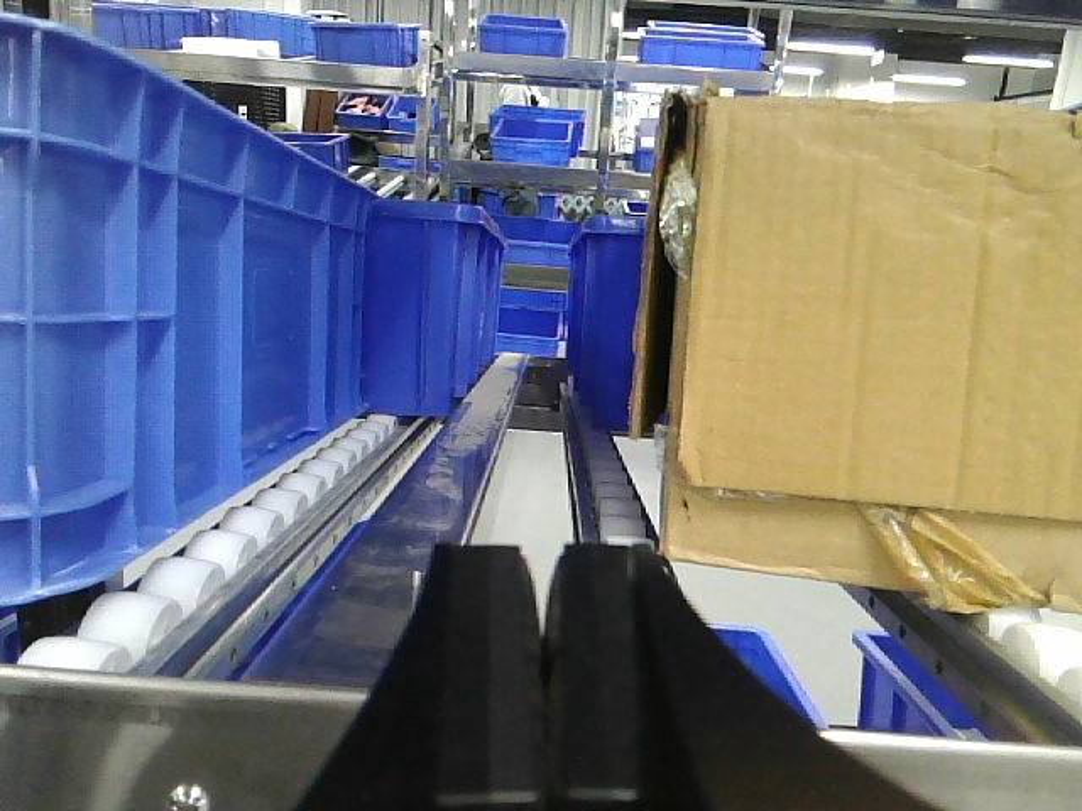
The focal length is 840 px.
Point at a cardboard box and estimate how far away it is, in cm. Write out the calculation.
Position in the image: (873, 303)
Endpoints: (851, 583), (879, 103)
Span in the image = sqrt((879 - 851)^2 + (583 - 103)^2) = 481 px
Physical span ≈ 18.6 cm
Distance from the camera = focal length * physical span / span in the image = 840 * 18.6 / 481 = 32.5 cm
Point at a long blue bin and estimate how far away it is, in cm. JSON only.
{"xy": [169, 321], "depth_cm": 29.4}
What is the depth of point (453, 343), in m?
0.696
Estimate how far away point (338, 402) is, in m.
0.587
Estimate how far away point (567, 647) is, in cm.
8.7
